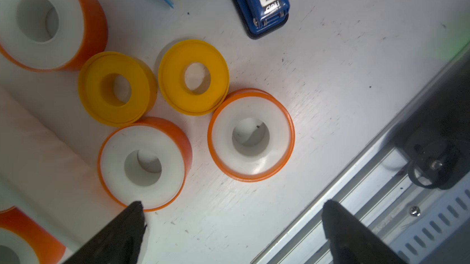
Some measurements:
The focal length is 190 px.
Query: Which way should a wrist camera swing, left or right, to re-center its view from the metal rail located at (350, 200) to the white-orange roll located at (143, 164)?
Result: left
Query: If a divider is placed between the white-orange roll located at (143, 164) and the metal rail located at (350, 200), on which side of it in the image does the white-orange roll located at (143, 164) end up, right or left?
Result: left
